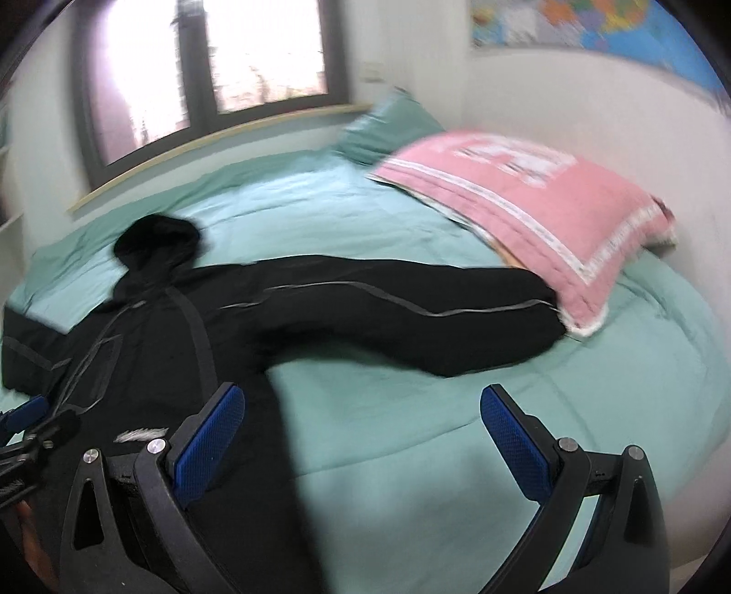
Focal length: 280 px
how far apart the pink pillow @ (539, 205) and the surface at (207, 446)
I need it in m. Number only.
=> 0.495
What's the z-distance of the surface at (574, 336) from the camera (m)? Number only.
=> 0.288
